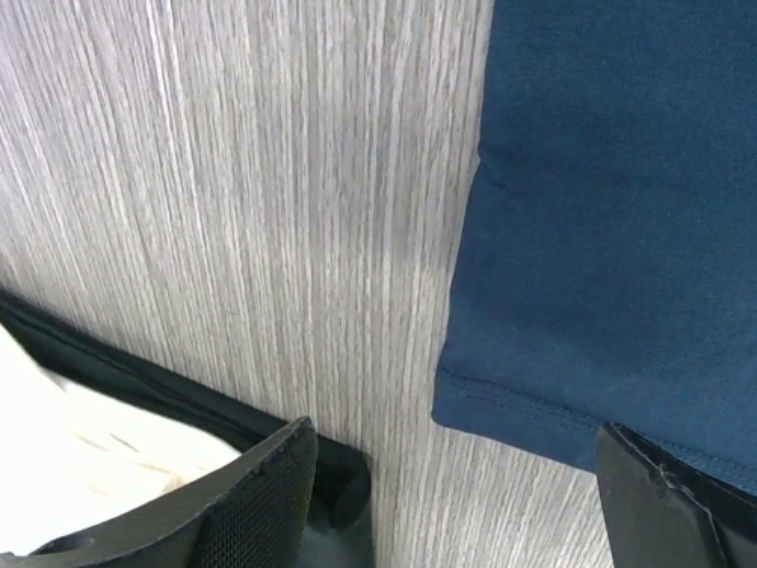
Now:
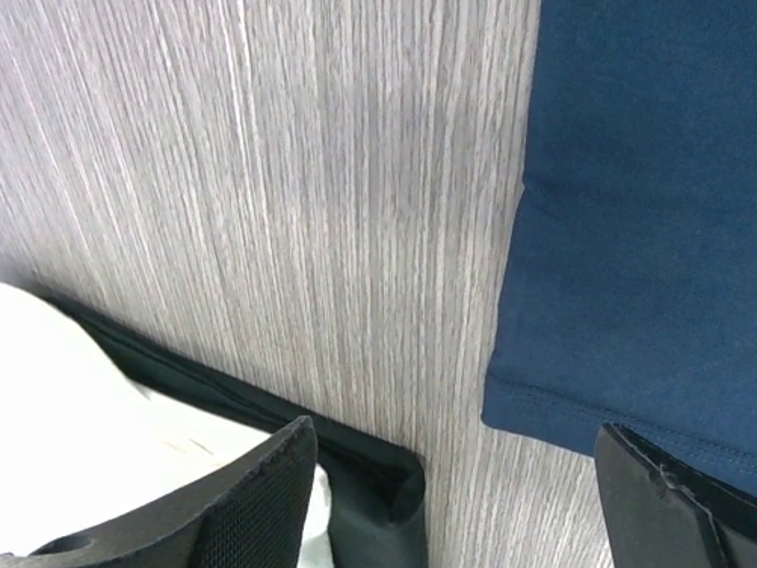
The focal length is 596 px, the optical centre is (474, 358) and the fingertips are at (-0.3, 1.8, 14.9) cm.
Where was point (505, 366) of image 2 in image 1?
[457, 359]
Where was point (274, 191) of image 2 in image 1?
[202, 159]
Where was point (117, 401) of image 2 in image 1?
[27, 391]
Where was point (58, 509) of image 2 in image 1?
out of view
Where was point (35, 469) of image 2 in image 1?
out of view
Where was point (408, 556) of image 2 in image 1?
[352, 563]
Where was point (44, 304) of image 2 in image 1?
out of view
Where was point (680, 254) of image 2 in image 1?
[649, 238]
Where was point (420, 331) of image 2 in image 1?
[366, 319]
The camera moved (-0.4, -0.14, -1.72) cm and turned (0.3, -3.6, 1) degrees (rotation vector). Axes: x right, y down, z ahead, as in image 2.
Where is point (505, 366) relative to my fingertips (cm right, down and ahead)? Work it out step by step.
Same point in image 1: (457, 359)
Lens distortion: small
Corrected for the turn = (457, 359) rotated by (-0.3, 3.6, -1) degrees = (495, 362)
Parallax in x = 495 - 505 = -10 px
Pixels from centre = 495 - 474 = 21 px
Depth = (focal length × move right - pixels from centre × move ahead) / parallax = (596 × (-0.4) - 21 × (-1.72)) / (-10) = (-238.4 - (-36.12)) / (-10) = -202.28 / (-10) = 20.2 cm
Right of the camera = (x - centre x) × depth / focal length = (505 - 474) × 20.2 / 596 = 1.1 cm
Down from the camera = (y - centre y) × depth / focal length = (366 - 358) × 20.2 / 596 = 0.3 cm
From the fingertips = (right, down, depth) - fingertips = (1.1, 0.3, 20.2) - (-0.3, 1.8, 14.9) = (1.4, -1.5, 5.3) cm
Between the fingers? no
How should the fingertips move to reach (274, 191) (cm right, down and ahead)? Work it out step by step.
Same point in image 1: (202, 159)
Lens distortion: small
Corrected for the turn = (202, 159) rotated by (-0.3, 3.6, -1) degrees = (243, 172)
Parallax in x = 243 - 274 = -31 px
Pixels from centre = 243 - 474 = -231 px
Depth = (focal length × move right - pixels from centre × move ahead) / parallax = (596 × (-0.4) - (-231) × (-1.72)) / (-31) = (-238.4 - 397.32) / (-31) = -635.72 / (-31) = 20.5 cm
Right of the camera = (x - centre x) × depth / focal length = (274 - 474) × 20.5 / 596 = -6.9 cm
Down from the camera = (y - centre y) × depth / focal length = (191 - 358) × 20.5 / 596 = -5.7 cm
From the fingertips = (right, down, depth) - fingertips = (-6.9, -5.7, 20.5) - (-0.3, 1.8, 14.9) = (-6.6, -7.5, 5.6) cm
Between the fingers? no
